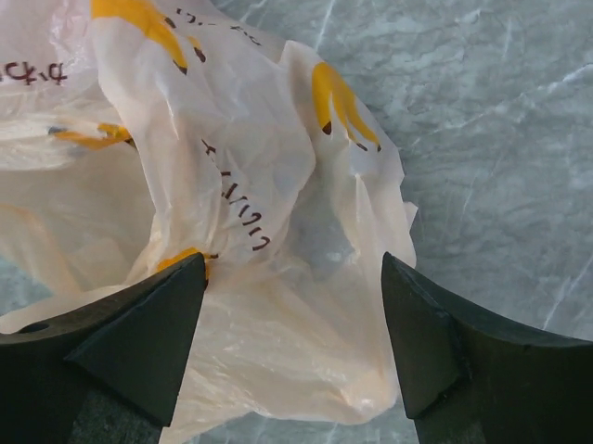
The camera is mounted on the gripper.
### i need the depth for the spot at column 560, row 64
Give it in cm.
The spot at column 560, row 64 sits about 23.6 cm away.

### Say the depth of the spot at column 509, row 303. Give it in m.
Roughly 0.254 m.

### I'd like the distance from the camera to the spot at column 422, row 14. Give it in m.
Close to 0.247 m.

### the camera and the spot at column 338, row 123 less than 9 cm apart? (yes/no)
no

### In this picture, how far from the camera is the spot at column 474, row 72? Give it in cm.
24.5 cm from the camera.

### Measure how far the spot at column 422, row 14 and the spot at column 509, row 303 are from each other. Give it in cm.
About 21.1 cm, straight-line.

